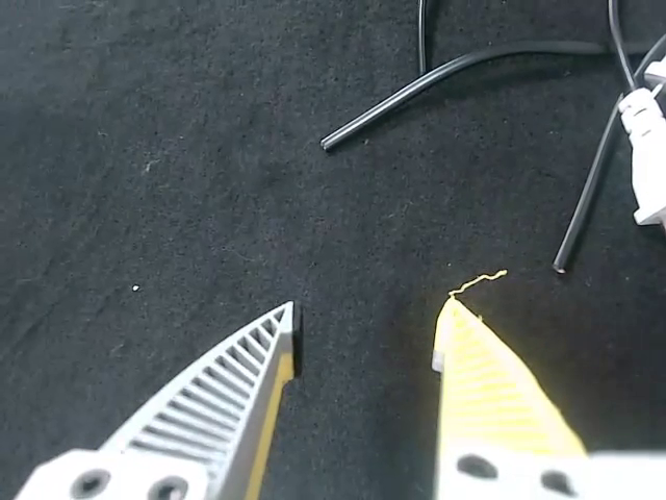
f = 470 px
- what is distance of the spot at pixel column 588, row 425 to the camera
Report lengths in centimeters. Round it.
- 13 cm.
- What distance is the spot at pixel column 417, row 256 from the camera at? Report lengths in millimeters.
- 156 mm.
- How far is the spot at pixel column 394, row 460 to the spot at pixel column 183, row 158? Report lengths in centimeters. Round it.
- 13 cm.
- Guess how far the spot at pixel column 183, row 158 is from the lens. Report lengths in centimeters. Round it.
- 19 cm.
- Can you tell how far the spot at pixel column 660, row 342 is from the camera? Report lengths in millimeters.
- 134 mm.
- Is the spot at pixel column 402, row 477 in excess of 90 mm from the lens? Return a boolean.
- True
